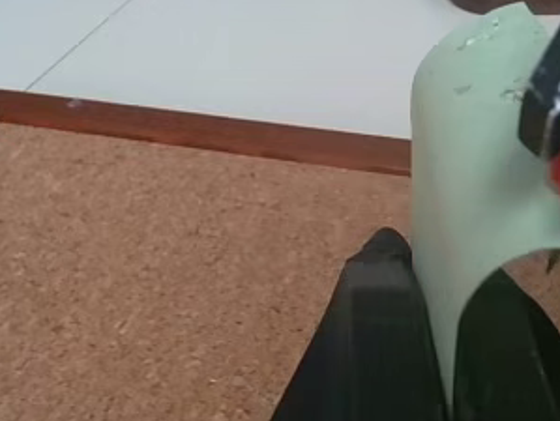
Q1. Give the depth of the pale green note at 472,141 relative to the camera. In mm, please. Roughly is fine. Answer in JSON.
A1. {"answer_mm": 83}

Q2. quick q: the point at 220,298 farther from cam than the point at 259,403? Answer in JSON.
A2. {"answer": true}

Q3. Could you estimate how far the point at 102,34 is from the camera? In mm, please. Roughly is fine. Answer in JSON.
A3. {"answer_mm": 358}

Q4. I need to know: is the point at 392,324 nearer the camera than the point at 38,232 is? Answer in JSON.
A4. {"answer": true}

